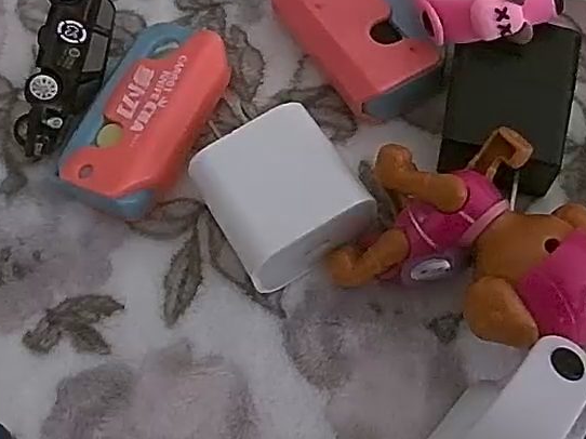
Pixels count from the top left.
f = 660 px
Question: Which side of the white charger block @ (276, 184) needs a block so the pink watch can't slide sideways into it, right or left, from the camera's view?
Answer: right

Question: If this shot were printed on clear film and looked at from the front, would the white charger block @ (276, 184) appear on the right or left of the pink watch?
Answer: left

Question: If the image were mistakenly rotated 180 degrees, which side of centre would the black toy car land on, left or right?
Answer: right

